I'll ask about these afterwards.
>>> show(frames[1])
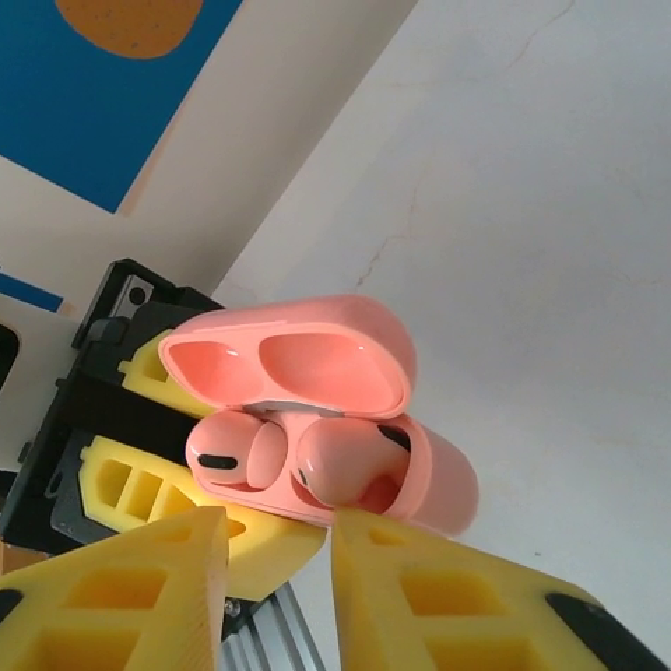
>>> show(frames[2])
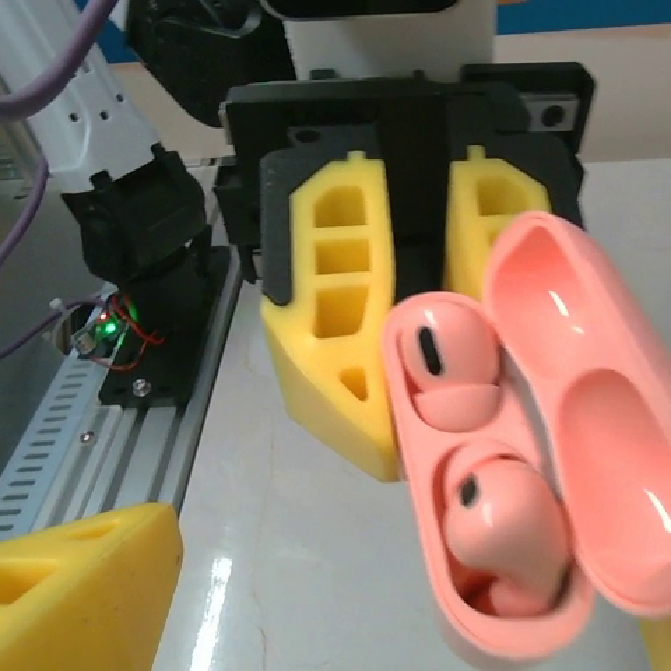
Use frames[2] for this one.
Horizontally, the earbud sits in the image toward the right.
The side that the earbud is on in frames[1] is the left.
